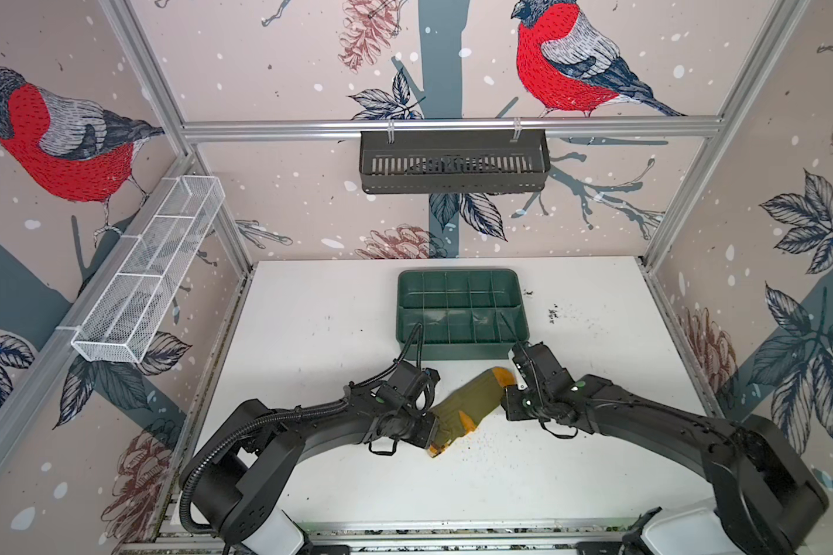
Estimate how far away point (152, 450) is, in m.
0.86
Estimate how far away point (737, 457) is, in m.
0.44
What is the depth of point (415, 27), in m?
0.82
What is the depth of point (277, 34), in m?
0.82
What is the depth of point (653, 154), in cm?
102.3
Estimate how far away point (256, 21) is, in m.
0.81
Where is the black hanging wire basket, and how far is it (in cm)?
(393, 161), 95.2 cm
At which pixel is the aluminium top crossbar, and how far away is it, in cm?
(194, 130), 93.8 cm
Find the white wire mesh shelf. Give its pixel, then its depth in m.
(143, 268), 0.787 m
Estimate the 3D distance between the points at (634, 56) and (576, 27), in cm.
14.1
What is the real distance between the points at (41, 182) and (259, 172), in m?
0.47
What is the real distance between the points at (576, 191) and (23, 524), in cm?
123.3
